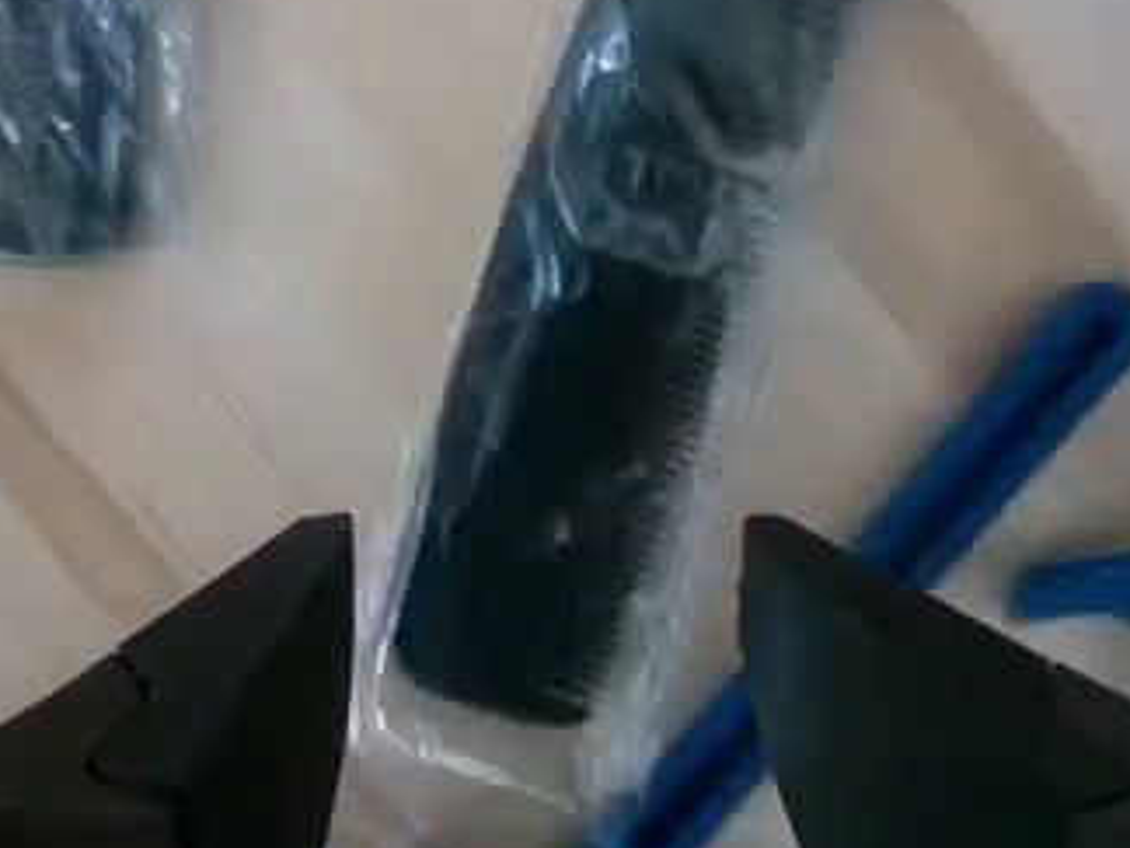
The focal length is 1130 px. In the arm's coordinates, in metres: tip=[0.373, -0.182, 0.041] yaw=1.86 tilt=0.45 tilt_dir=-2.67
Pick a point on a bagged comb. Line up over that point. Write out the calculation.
Bagged comb: at (556, 539)
Going straight down, the gripper lands at: (556, 574)
Error right in the image ≈ 0.000 m
Error up in the image ≈ 0.004 m
Image right, in the arm's axes = (cos(yaw), sin(yaw)) = (cos(1.86), sin(1.86)) = (-0.285, 0.958)
Image up, in the arm's axes = (-sin(yaw), cos(yaw)) = (-0.958, -0.285)
Move = error right * image right + error up * image up = 0.000 * (-0.285, 0.958) + 0.004 * (-0.958, -0.285) = (-0.004, -0.001) m
Target = tip + move = (0.373, -0.182) + (-0.004, -0.001) = (0.369, -0.183) m
Distance to move = sqrt((-0.004)^2 + (-0.001)^2) = 0.004 m
Already lined up (within 0.02 m)? 0.004 < 0.02, so yes
